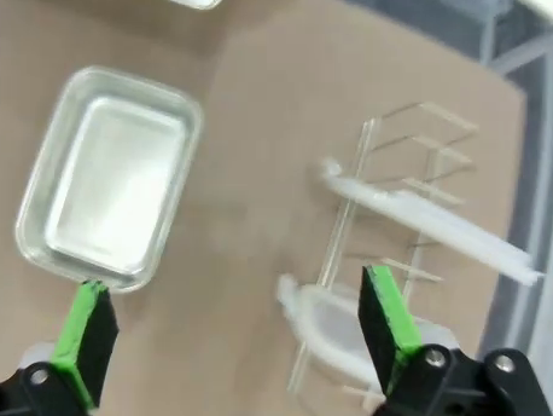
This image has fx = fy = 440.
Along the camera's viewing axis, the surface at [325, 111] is 47.7 centimeters out.
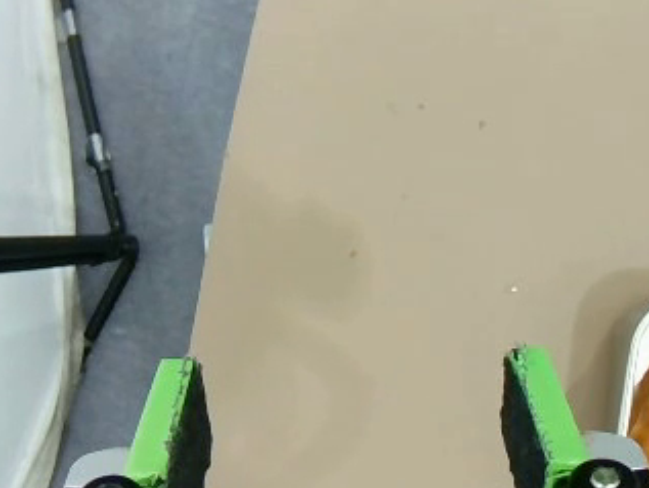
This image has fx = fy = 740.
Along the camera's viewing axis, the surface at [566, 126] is 38.6 centimeters out.
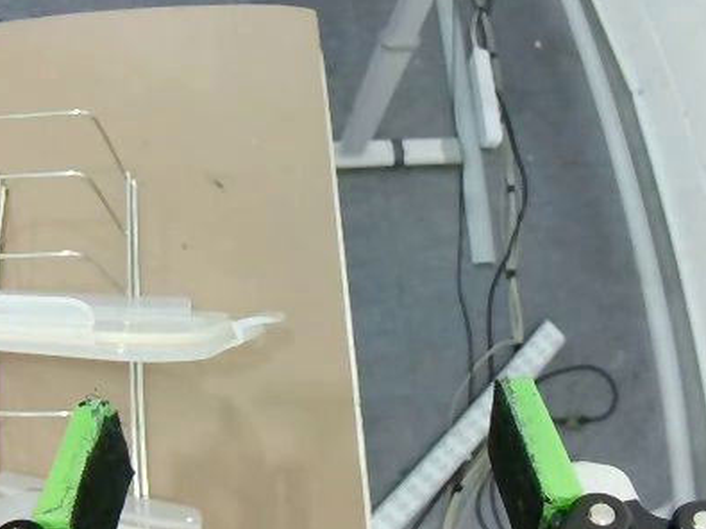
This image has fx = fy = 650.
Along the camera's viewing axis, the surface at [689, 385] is 150.3 centimeters out.
